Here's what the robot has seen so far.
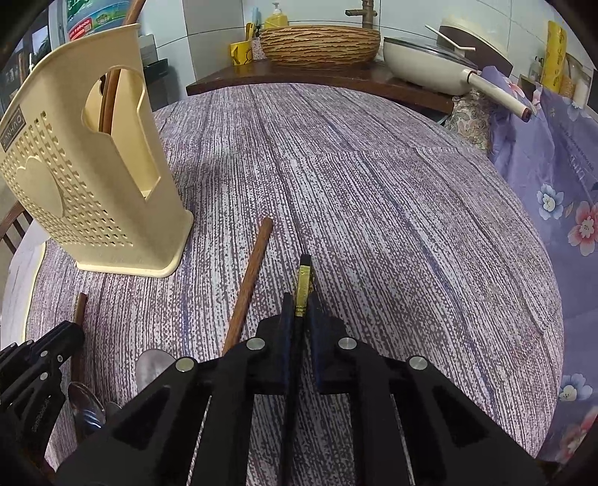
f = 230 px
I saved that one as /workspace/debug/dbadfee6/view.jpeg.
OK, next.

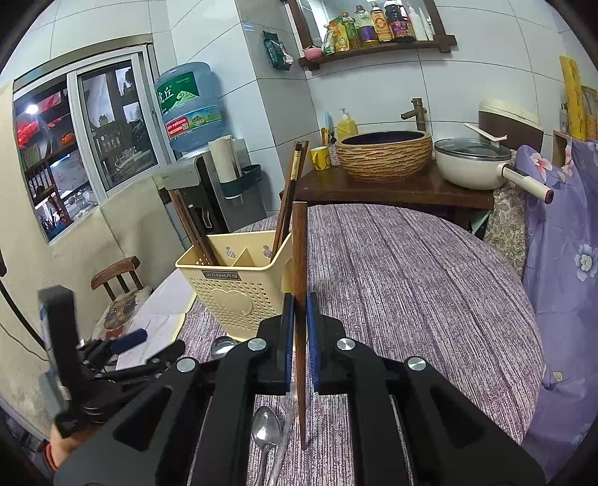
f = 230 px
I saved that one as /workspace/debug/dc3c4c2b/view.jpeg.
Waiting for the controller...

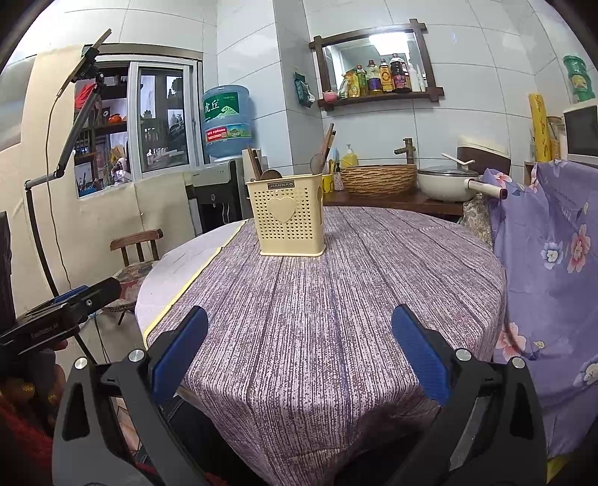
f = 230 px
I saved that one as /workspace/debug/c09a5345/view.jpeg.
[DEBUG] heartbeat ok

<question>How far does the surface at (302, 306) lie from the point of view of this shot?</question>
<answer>29.2 cm.</answer>
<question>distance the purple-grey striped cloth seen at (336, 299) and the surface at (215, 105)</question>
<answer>109.0 cm.</answer>
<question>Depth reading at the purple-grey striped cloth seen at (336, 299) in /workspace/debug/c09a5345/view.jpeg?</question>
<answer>30.0 cm.</answer>
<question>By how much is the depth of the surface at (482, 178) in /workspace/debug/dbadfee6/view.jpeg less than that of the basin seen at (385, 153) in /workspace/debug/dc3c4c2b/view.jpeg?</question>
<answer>44.2 cm.</answer>
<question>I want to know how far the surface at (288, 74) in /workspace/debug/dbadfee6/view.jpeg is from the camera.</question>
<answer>48.4 cm.</answer>
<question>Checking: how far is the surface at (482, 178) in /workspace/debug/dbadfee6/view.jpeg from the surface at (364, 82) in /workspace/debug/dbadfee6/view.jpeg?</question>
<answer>40.3 cm.</answer>
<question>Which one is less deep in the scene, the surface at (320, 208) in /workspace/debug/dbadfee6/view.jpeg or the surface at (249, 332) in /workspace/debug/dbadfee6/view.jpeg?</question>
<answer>The surface at (249, 332) in /workspace/debug/dbadfee6/view.jpeg.</answer>
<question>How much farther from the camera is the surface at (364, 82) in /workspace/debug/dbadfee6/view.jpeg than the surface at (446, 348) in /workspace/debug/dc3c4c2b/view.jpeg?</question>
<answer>22.7 cm.</answer>
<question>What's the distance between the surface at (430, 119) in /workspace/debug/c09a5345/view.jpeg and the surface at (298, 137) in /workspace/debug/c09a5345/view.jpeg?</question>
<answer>77.0 cm.</answer>
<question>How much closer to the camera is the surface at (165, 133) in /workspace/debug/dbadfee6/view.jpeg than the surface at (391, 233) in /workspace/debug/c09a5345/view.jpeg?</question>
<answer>22.8 cm.</answer>
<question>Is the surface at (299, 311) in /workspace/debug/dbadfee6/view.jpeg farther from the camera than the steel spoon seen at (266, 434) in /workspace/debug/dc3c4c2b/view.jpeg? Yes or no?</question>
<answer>No.</answer>
